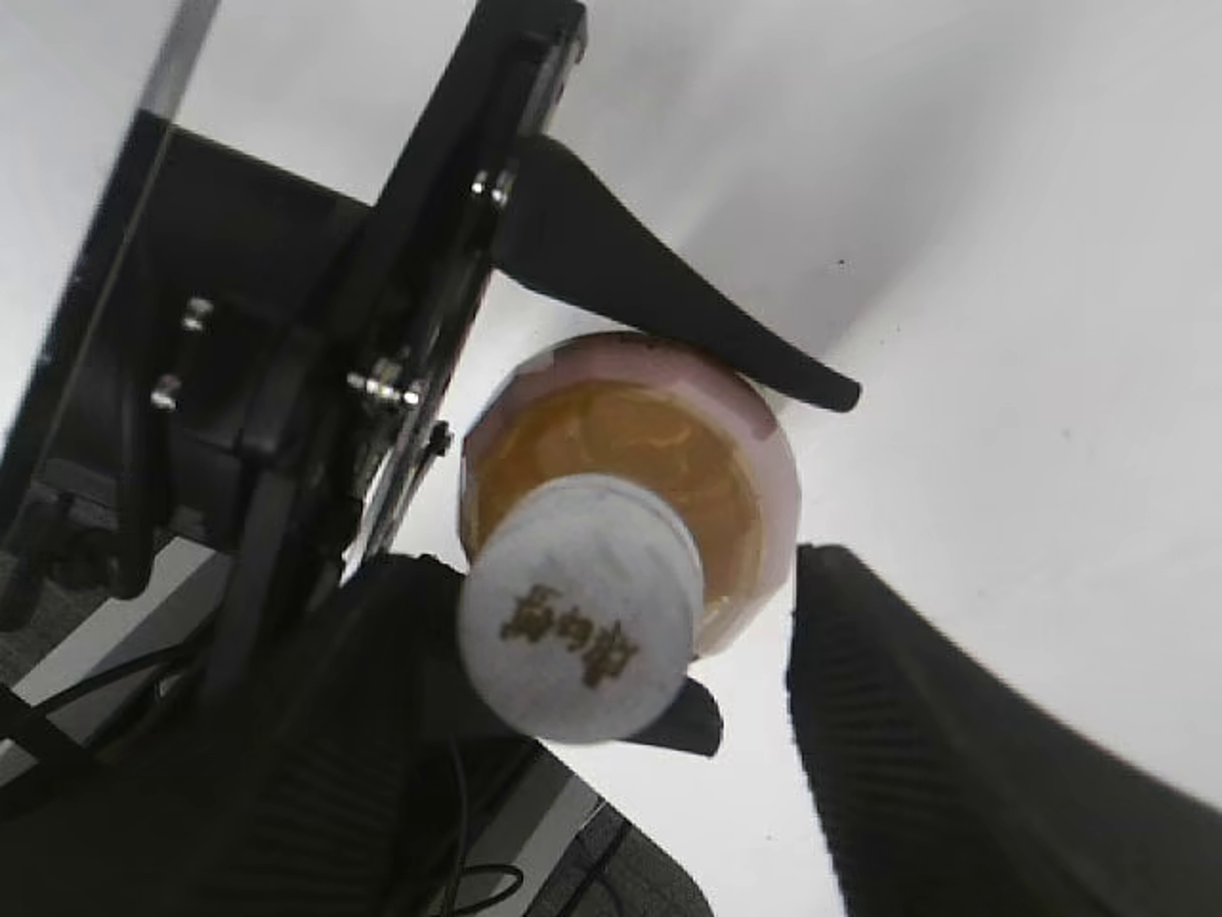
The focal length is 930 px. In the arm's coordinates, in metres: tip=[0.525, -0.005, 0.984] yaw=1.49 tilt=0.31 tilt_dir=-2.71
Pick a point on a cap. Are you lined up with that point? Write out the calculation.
Cap: at (581, 608)
Where the gripper would land: (606, 620)
Error right in the image ≈ -0.001 m
Error up in the image ≈ 0.008 m
Image right, in the arm's axes = (cos(yaw), sin(yaw)) = (cos(1.49), sin(1.49)) = (0.081, 0.997)
Image up, in the arm's axes = (-sin(yaw), cos(yaw)) = (-0.997, 0.081)
Move = error right * image right + error up * image up = -0.001 * (0.081, 0.997) + 0.008 * (-0.997, 0.081) = (-0.008, 0.000) m
Goal = tip + move = (0.525, -0.005) + (-0.008, 0.000) = (0.517, -0.005) m
Distance to move = sqrt((-0.008)^2 + 0.000^2) = 0.008 m
Lined up (within 0.02 m)? 0.008 < 0.02, so yes
